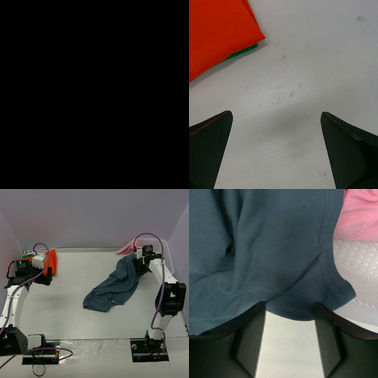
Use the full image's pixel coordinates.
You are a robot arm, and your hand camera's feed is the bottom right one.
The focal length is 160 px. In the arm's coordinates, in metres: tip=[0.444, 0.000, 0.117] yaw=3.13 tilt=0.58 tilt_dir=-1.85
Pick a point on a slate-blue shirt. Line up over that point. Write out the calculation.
Slate-blue shirt: at (263, 248)
Where the gripper would land: (289, 304)
Offset right in the picture ≈ -0.022 m
Offset up in the picture ≈ 0.052 m
Picture right, in the arm's axes = (cos(yaw), sin(yaw)) = (cos(3.13), sin(3.13)) = (-1.000, 0.012)
Picture up, in the arm's axes = (-sin(yaw), cos(yaw)) = (-0.012, -1.000)
Move = offset right * picture right + offset up * picture up = -0.022 * (-1.000, 0.012) + 0.052 * (-0.012, -1.000) = (0.021, -0.052) m
Target = tip + move = (0.444, 0.000) + (0.021, -0.052) = (0.465, -0.052) m
Distance to move = sqrt(0.021^2 + (-0.052)^2) = 0.056 m
Lined up to begin with (within 0.02 m)? 0.056 >= 0.02, so no
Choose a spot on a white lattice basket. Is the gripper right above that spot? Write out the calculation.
White lattice basket: at (377, 287)
Where the gripper would land: (289, 304)
Offset right in the picture ≈ 0.169 m
Offset up in the picture ≈ -0.024 m (as if seen from straight overhead; perspective puts the point's pixel above the landing spot)
Picture right, in the arm's axes = (cos(yaw), sin(yaw)) = (cos(3.13), sin(3.13)) = (-1.000, 0.012)
Picture up, in the arm's axes = (-sin(yaw), cos(yaw)) = (-0.012, -1.000)
Move = offset right * picture right + offset up * picture up = 0.169 * (-1.000, 0.012) + (-0.024) * (-0.012, -1.000) = (-0.169, 0.026) m
Target = tip + move = (0.444, 0.000) + (-0.169, 0.026) = (0.275, 0.026) m
Distance to move = sqrt((-0.169)^2 + 0.026^2) = 0.171 m
Lined up (within 0.02 m)? 0.171 >= 0.02, so no
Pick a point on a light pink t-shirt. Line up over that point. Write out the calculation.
Light pink t-shirt: at (377, 217)
Where the gripper would land: (289, 304)
Offset right in the picture ≈ 0.133 m
Offset up in the picture ≈ 0.086 m
Picture right, in the arm's axes = (cos(yaw), sin(yaw)) = (cos(3.13), sin(3.13)) = (-1.000, 0.012)
Picture up, in the arm's axes = (-sin(yaw), cos(yaw)) = (-0.012, -1.000)
Move = offset right * picture right + offset up * picture up = 0.133 * (-1.000, 0.012) + 0.086 * (-0.012, -1.000) = (-0.134, -0.084) m
Target = tip + move = (0.444, 0.000) + (-0.134, -0.084) = (0.310, -0.084) m
Distance to move = sqrt((-0.134)^2 + (-0.084)^2) = 0.158 m
Lined up to begin with (within 0.02 m)? 0.158 >= 0.02, so no
